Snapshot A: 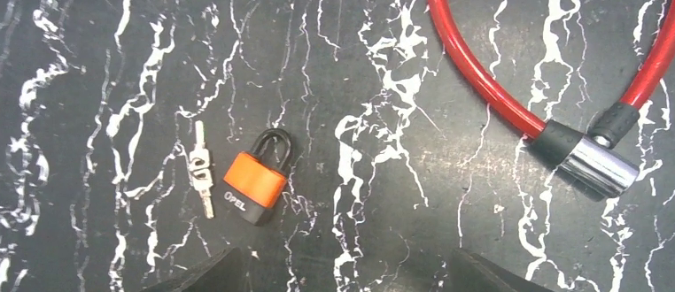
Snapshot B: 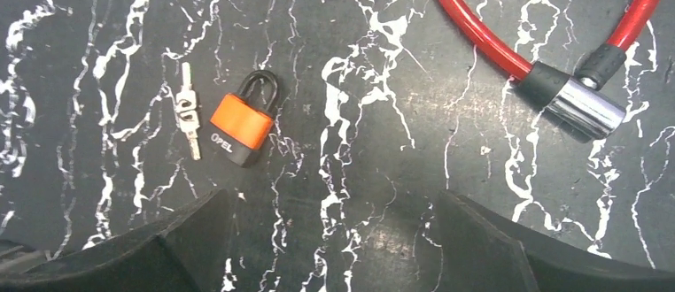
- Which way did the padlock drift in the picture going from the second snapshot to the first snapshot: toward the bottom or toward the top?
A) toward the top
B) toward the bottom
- B) toward the bottom
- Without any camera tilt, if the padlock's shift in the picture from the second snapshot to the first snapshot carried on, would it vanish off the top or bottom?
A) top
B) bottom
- B) bottom
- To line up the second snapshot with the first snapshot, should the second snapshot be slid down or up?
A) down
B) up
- A) down
